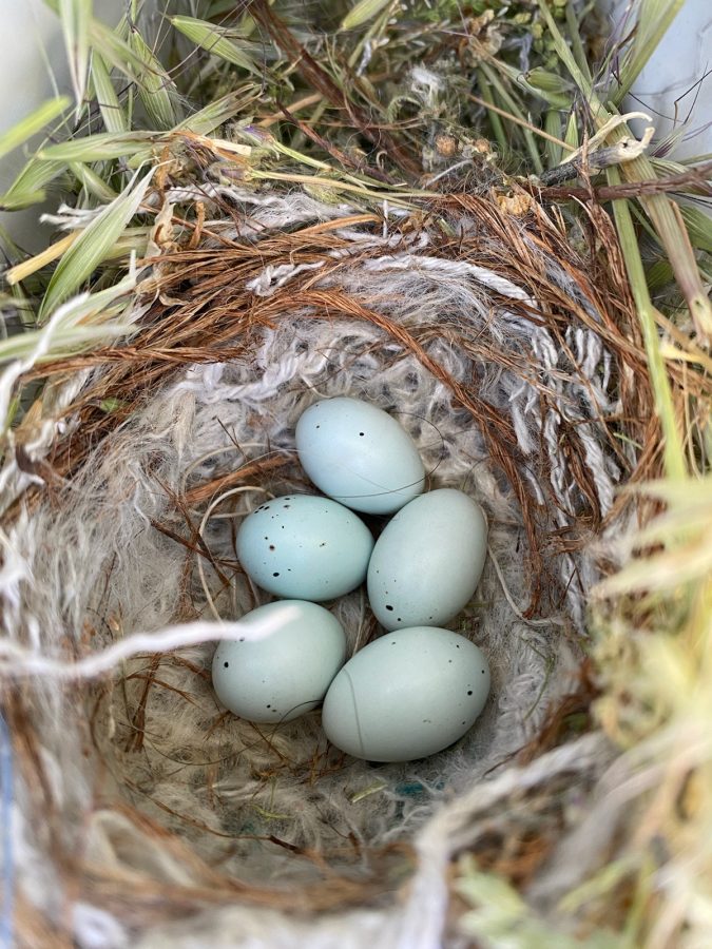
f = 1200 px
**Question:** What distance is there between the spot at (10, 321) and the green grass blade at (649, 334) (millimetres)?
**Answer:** 66 mm

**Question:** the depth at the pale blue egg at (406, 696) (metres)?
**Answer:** 0.125 m

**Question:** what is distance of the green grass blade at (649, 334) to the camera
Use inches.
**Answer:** 4.6 in

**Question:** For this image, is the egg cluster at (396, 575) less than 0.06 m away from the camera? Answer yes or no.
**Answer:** no

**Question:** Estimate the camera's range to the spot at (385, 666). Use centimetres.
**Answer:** 12.7 cm

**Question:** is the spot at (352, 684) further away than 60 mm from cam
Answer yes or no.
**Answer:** yes

